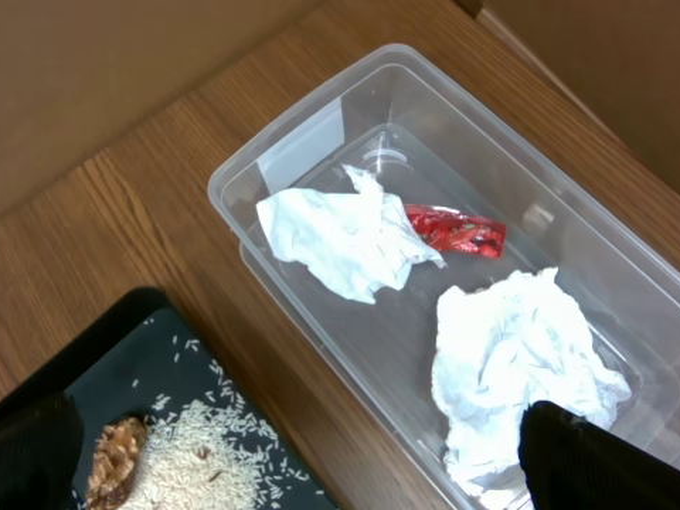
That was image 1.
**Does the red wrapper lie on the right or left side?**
right

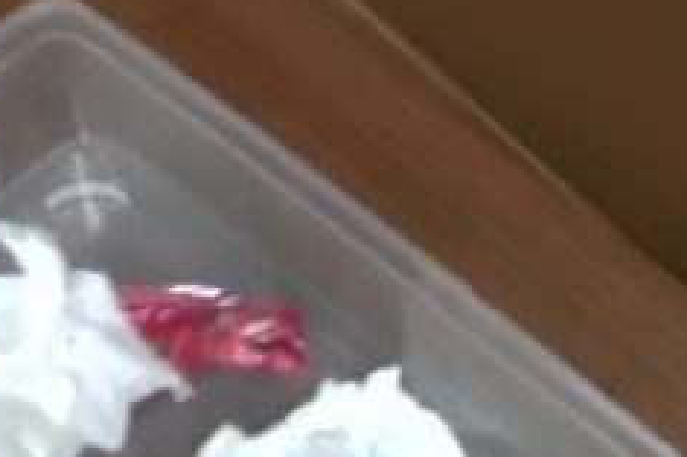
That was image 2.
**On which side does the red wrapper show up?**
left

